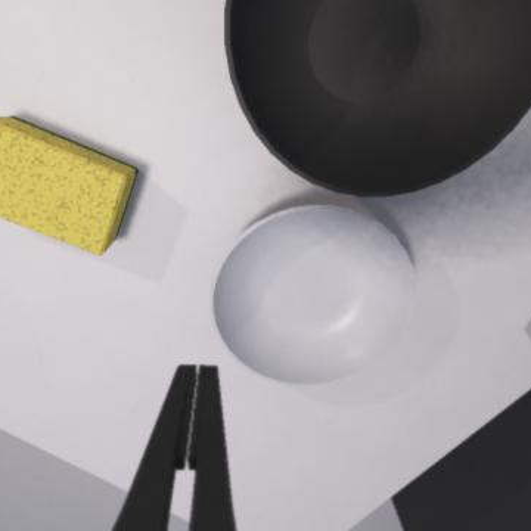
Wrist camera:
How far is the fingertip position from the sponge? Reply in plain English.
My estimate: 7.6in.
Is pixel (x=455, y=90) within a radius of 6.5in around the gripper fingertips? True or false?
false
Along the approach direction, how far must the gripper still advance to reach the bowl at (x=388, y=83)? Reply in plain English.
About 7.5in, forward only.
Please report the distance between the fingertips and the bowl at (x=311, y=295). Reply in plain English.
I'd put it at 8.4in.
